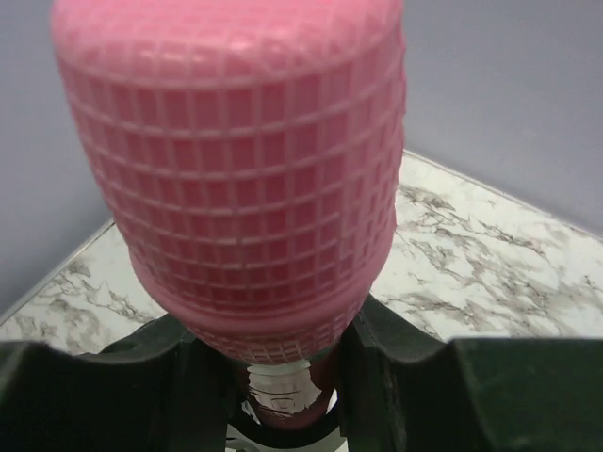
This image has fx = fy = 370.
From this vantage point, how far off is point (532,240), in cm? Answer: 56.8
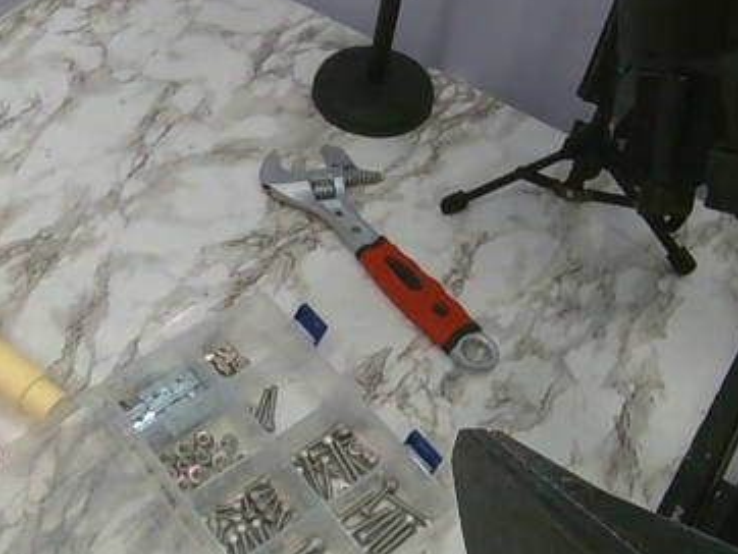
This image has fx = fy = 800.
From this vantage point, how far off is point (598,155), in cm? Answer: 63.7
